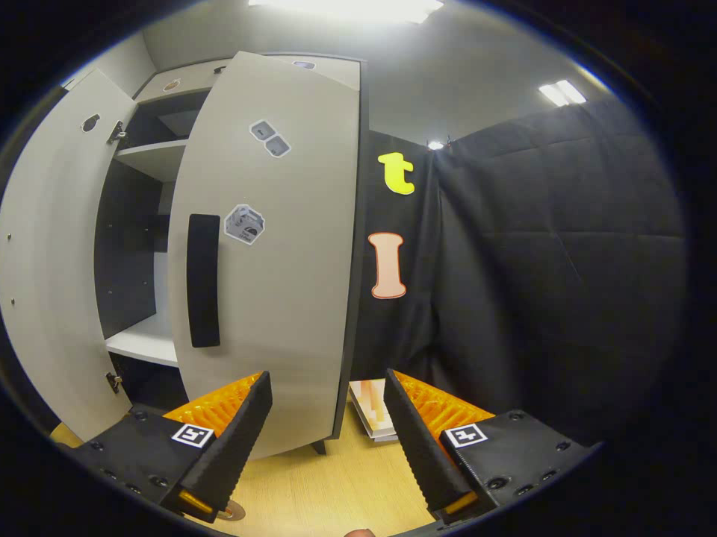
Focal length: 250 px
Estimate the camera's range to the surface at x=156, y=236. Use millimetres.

Depth: 456 mm.

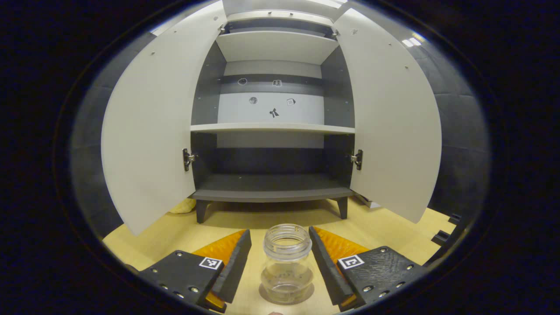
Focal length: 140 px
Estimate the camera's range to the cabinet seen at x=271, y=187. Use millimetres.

Depth: 435 mm.

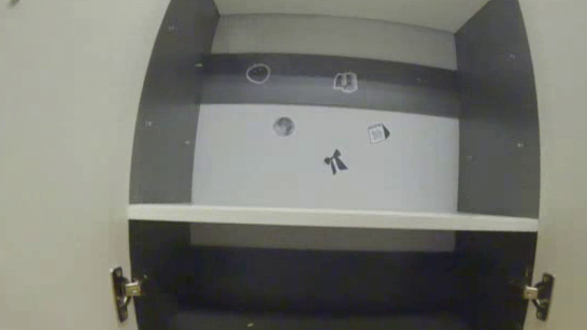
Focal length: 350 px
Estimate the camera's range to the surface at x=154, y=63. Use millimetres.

Depth: 402 mm.

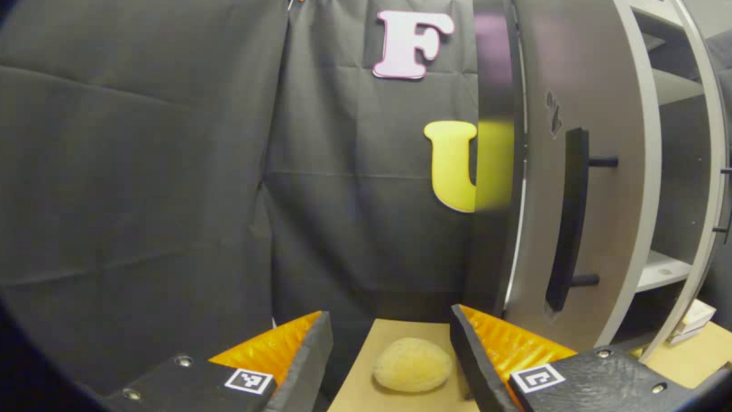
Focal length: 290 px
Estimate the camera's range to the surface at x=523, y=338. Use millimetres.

Depth: 105 mm.

